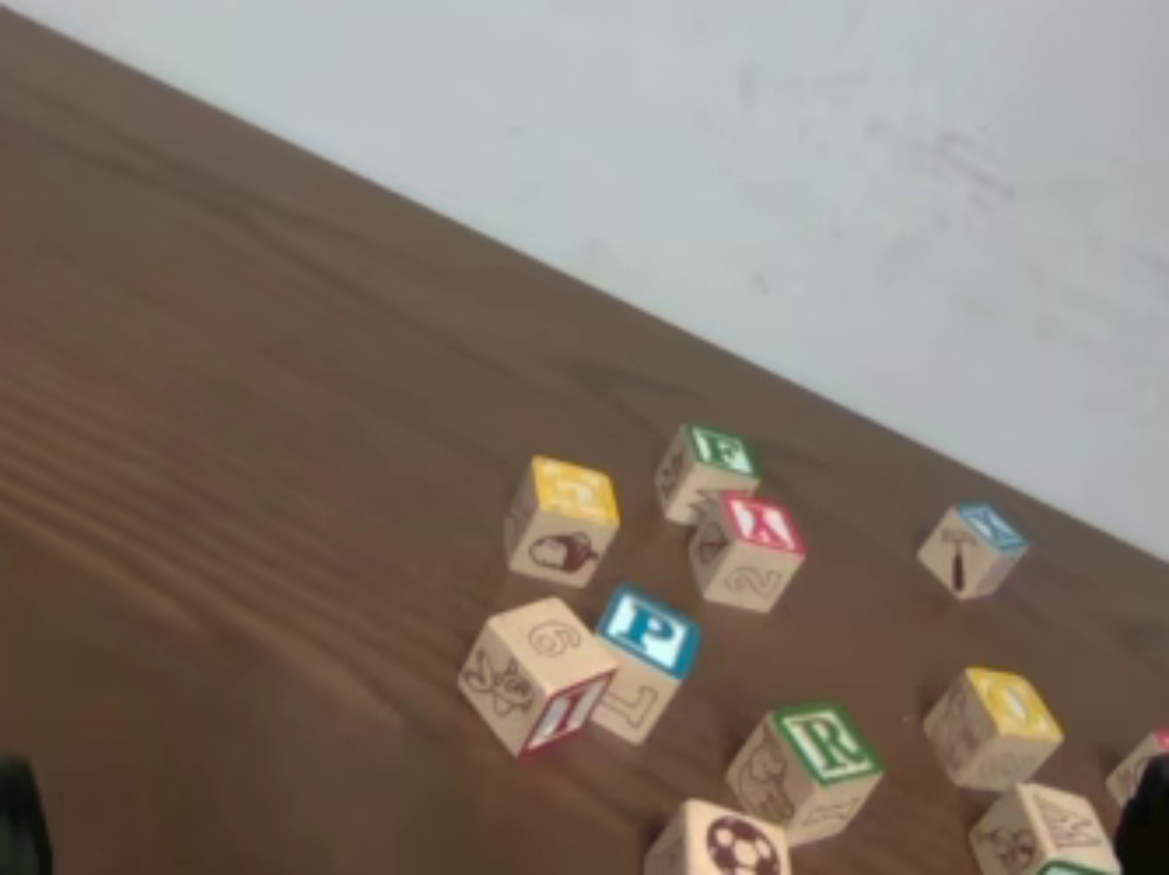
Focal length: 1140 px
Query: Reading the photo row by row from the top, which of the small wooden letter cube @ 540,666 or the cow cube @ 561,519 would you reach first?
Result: The cow cube.
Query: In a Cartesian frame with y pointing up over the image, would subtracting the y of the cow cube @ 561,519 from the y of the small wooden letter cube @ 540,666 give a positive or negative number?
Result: Negative.
